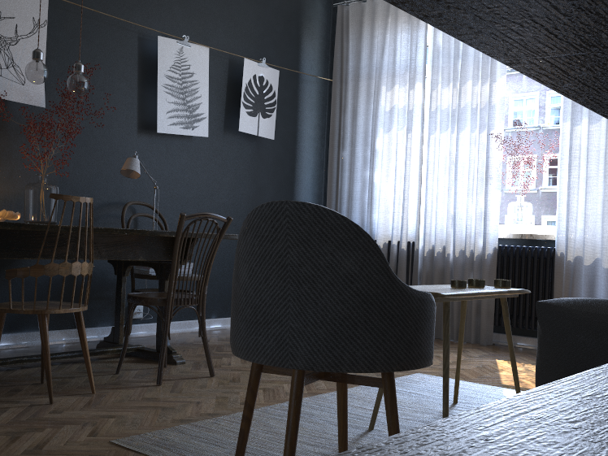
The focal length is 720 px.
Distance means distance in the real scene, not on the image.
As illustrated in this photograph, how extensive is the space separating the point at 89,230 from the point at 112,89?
1.93 metres

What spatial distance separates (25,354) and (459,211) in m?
3.15

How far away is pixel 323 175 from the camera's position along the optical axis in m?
6.54

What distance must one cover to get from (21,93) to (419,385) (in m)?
2.78

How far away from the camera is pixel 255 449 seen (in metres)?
2.40

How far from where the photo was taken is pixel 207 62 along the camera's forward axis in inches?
209

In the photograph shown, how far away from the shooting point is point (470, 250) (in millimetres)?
5350

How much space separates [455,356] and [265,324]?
293 centimetres

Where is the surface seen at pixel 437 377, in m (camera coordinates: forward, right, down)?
(3.85, 0.72, 0.81)

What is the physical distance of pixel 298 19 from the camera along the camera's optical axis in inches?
245

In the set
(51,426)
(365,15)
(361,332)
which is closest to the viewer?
(361,332)

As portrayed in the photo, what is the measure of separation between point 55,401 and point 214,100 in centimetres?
303

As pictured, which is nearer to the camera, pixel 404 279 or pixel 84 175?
pixel 84 175

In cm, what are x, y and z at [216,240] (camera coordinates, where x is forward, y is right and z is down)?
(358, -43, 6)

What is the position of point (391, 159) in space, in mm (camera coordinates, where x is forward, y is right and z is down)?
(5903, 719, -561)

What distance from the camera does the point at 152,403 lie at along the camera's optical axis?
3.02 metres

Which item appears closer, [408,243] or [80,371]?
[80,371]

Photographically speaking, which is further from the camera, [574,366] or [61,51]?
[61,51]

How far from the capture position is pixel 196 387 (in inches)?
133

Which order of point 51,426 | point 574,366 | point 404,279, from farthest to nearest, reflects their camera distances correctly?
point 404,279, point 51,426, point 574,366

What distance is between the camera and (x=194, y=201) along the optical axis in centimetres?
538

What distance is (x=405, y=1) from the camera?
32cm

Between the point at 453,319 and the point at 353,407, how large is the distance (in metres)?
2.50
